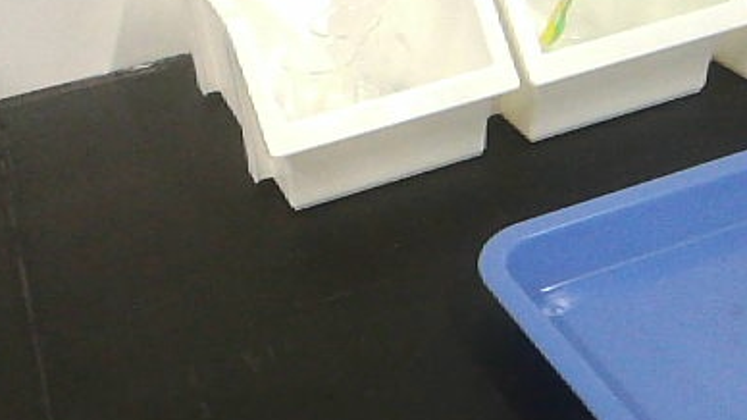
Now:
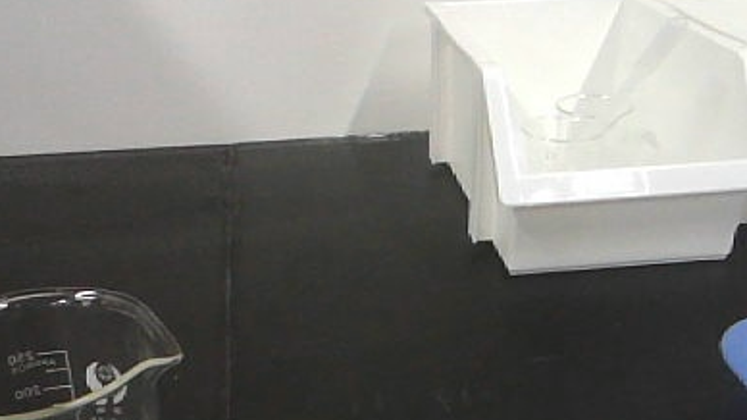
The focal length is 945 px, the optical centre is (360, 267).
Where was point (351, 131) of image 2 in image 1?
[115, 66]
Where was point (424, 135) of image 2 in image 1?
[189, 60]
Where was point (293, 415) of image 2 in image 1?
[114, 409]
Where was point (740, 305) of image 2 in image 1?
[494, 209]
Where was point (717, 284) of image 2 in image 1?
[476, 185]
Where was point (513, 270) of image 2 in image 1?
[296, 206]
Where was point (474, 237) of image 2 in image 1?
[255, 177]
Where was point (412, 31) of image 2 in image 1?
out of view
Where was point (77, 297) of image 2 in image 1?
out of view
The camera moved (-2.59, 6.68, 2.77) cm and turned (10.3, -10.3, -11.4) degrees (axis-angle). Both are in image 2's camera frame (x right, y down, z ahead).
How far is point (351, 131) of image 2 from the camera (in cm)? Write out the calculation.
Match in image 1: (115, 66)
Lens distortion: small
Without the rotation = (115, 66) rotated by (-10.3, 10.3, 11.4) degrees = (319, 216)
Shift in y = 216 - 131 = 85 px
Pixels from centre = 216 - 267 = -51 px
Depth = (focal length * move down - pixels from centre * move ahead) / shift = (945 * 6.68 - (-51) * 2.77) / 85 = (6312.6 - (-141.27)) / 85 = 6453.87 / 85 = 75.9 cm
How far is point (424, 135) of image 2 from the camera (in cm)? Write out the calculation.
Match in image 1: (189, 60)
Lens distortion: small
Without the rotation = (189, 60) rotated by (-10.3, 10.3, 11.4) degrees = (388, 222)
Shift in y = 222 - 135 = 87 px
Pixels from centre = 222 - 267 = -45 px
Depth = (focal length * move down - pixels from centre * move ahead) / shift = (945 * 6.68 - (-45) * 2.77) / 87 = (6312.6 - (-124.65)) / 87 = 6437.25 / 87 = 74.0 cm
